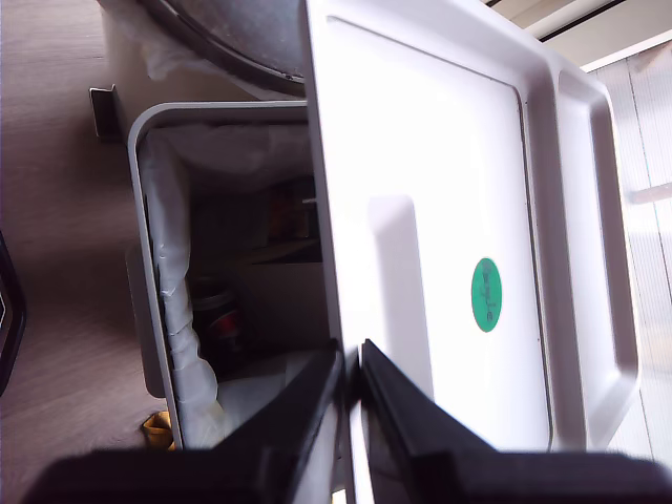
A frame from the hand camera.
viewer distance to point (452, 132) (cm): 22.0
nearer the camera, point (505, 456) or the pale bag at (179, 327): point (505, 456)
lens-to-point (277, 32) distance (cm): 32.1
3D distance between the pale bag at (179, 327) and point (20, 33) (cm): 79.3
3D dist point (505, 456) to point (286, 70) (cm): 30.9
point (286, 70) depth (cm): 32.3
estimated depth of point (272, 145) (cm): 36.3
